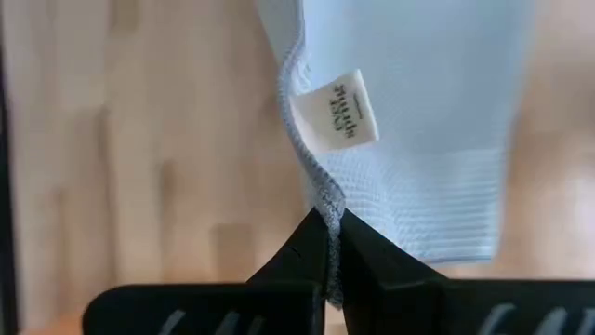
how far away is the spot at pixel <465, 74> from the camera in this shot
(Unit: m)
The spot at pixel <465, 74> sits about 0.278 m away.
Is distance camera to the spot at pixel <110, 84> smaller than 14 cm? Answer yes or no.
No.
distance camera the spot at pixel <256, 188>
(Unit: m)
I'd say 0.277 m.
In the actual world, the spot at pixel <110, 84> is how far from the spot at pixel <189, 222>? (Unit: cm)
I get 15.1 cm.
